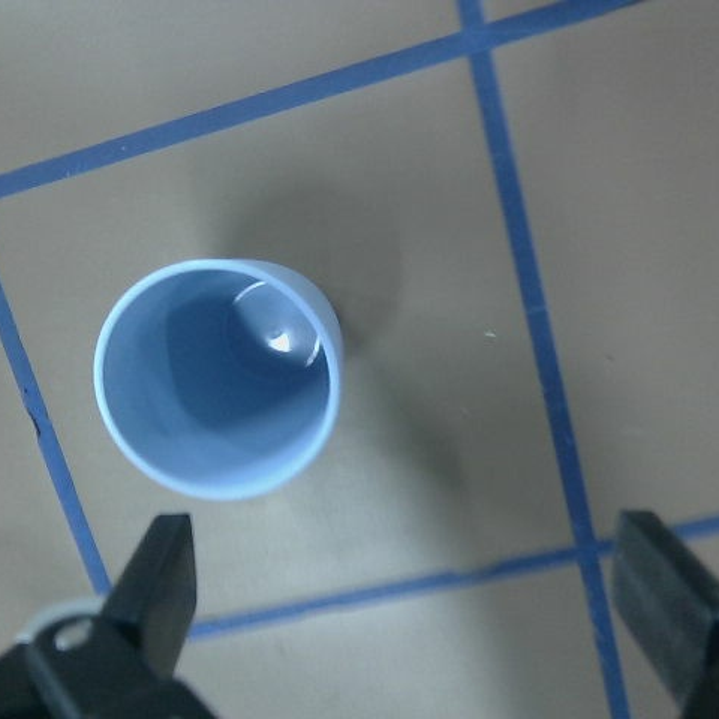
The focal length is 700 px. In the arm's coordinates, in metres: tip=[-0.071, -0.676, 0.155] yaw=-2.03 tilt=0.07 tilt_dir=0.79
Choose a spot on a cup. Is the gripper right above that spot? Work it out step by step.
Cup: at (217, 358)
Spot straight below the gripper: (409, 375)
Error right in the image ≈ -0.085 m
Error up in the image ≈ 0.010 m
Image right, in the arm's axes = (cos(yaw), sin(yaw)) = (cos(-2.03), sin(-2.03)) = (-0.443, -0.896)
Image up, in the arm's axes = (-sin(yaw), cos(yaw)) = (0.896, -0.443)
Move = error right · image right + error up · image up = -0.085 · (-0.443, -0.896) + 0.010 · (0.896, -0.443) = (0.047, 0.072) m
Target = tip + move = (-0.071, -0.676) + (0.047, 0.072) = (-0.024, -0.604) m
Length of the move = √(0.047² + 0.072²) = 0.086 m
Lined up (within 0.02 m)? 0.086 ≥ 0.02, so no
